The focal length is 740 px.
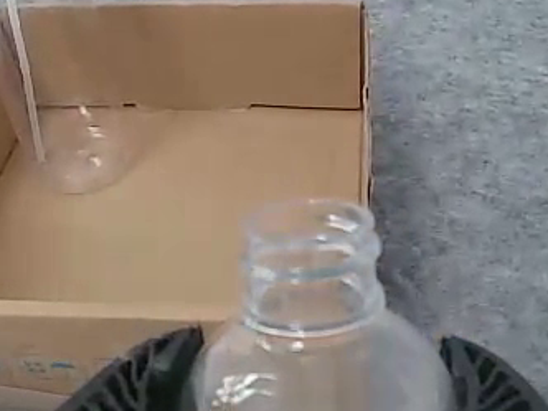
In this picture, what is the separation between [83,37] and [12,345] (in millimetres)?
123

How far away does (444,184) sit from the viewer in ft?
0.999

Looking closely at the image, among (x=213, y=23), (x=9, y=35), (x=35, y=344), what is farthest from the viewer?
(x=213, y=23)

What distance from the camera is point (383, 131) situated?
1.081 ft

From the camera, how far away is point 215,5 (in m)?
0.301

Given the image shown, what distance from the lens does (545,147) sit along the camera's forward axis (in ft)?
1.041

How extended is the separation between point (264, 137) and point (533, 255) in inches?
4.83

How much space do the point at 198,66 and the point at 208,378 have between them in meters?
0.226

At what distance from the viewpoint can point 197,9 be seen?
0.994ft

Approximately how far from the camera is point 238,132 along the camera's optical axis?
0.329 metres

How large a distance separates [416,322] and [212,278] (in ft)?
0.250

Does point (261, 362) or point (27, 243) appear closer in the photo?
point (261, 362)

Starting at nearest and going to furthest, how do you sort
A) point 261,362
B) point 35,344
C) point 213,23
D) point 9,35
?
1. point 261,362
2. point 35,344
3. point 9,35
4. point 213,23

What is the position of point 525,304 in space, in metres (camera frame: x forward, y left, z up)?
(0.261, -0.090, -0.035)

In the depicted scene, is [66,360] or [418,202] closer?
[66,360]

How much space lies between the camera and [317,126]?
32.8 centimetres

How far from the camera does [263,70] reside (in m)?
0.321

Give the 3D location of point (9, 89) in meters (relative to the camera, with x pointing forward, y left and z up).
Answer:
(0.283, 0.099, 0.043)

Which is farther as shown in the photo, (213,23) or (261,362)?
(213,23)

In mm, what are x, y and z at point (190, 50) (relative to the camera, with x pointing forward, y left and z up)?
(318, 35, 66)

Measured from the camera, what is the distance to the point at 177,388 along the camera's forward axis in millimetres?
116

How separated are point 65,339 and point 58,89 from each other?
12.1 cm

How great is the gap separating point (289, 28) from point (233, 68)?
3.2 cm
